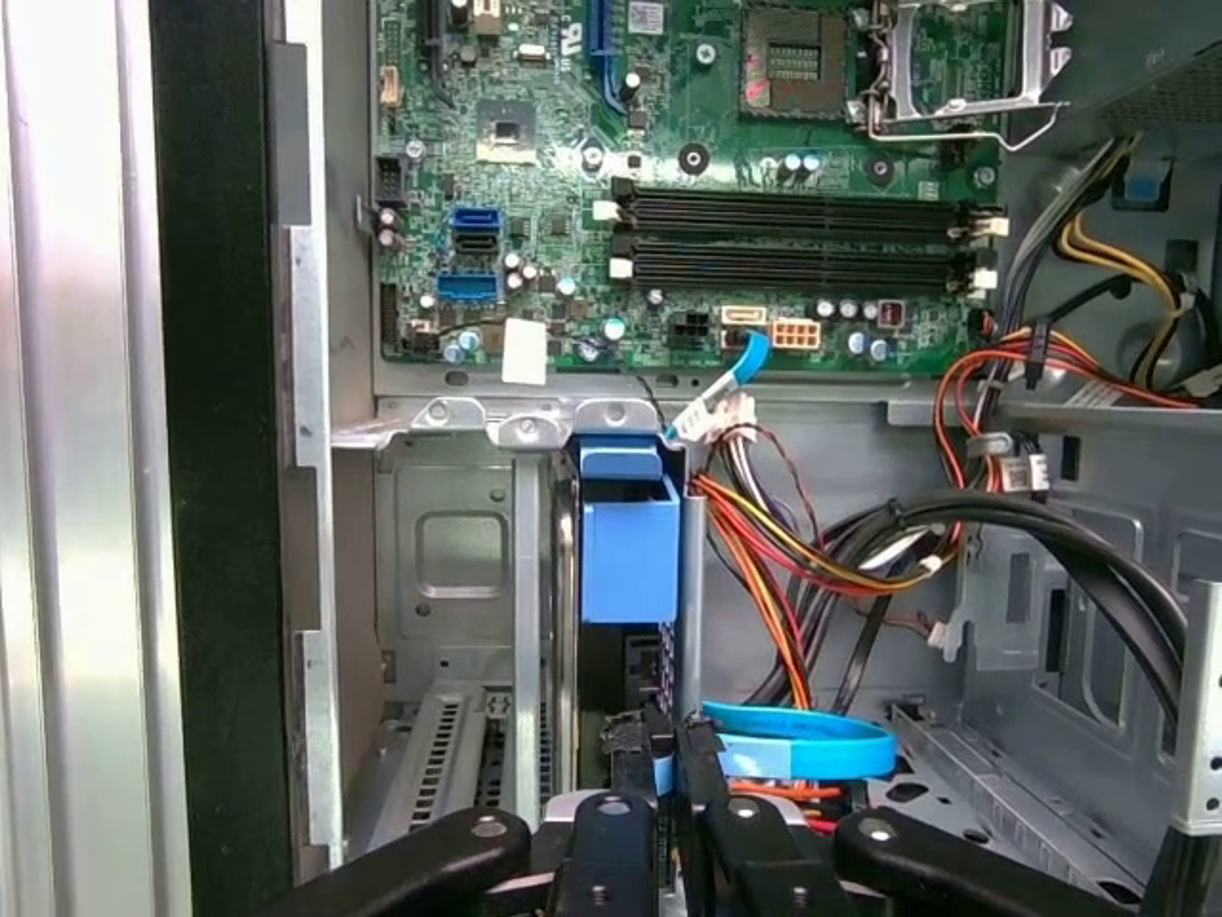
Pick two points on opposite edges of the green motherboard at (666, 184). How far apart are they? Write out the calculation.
Real size ≈ 24.7 cm
Edge pixels: (375, 182), (995, 188)
Size in pixels = √((995 - 375)² + (188 - 182)²) = 620 px
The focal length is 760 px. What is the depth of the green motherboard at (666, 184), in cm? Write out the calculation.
Depth = focal length · real size / size in pixels = 760 · 24.7 / 620 = 30.3 cm
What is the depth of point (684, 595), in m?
0.175
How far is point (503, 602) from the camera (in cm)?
32.1
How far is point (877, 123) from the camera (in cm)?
29.8
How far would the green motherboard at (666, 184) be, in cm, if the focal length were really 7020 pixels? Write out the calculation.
Depth = focal length · real size / size in pixels = 7020 · 24.7 / 620 = 279.7 cm
